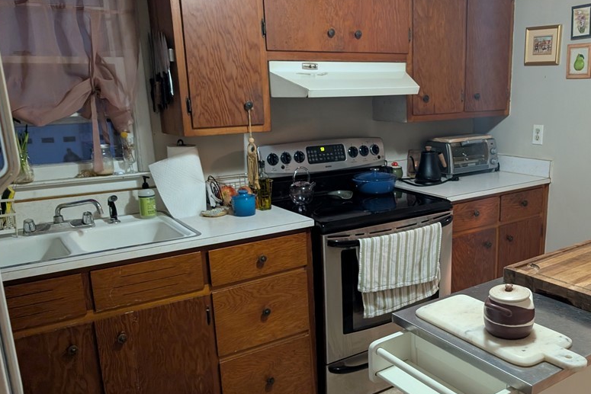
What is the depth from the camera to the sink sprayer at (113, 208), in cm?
227.0
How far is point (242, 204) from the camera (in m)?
2.322
